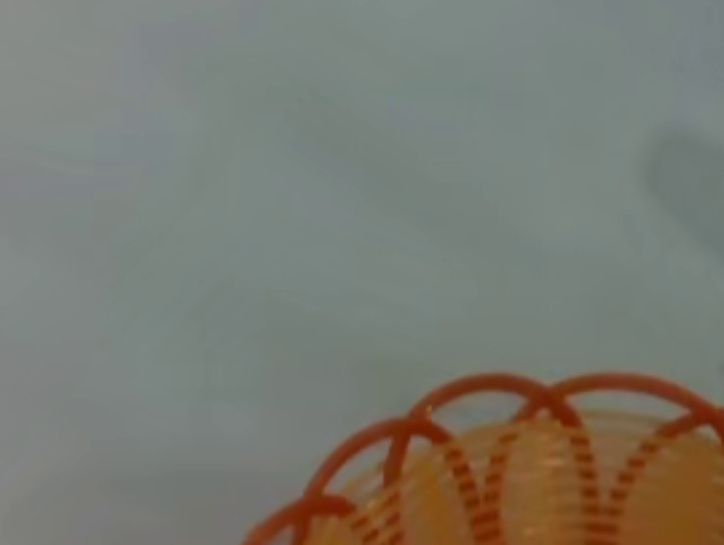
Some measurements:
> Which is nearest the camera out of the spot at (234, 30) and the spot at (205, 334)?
spot at (205, 334)
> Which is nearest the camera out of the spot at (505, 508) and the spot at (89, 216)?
spot at (505, 508)
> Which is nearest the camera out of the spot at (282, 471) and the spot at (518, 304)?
spot at (282, 471)
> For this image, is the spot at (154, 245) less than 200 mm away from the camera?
Nope
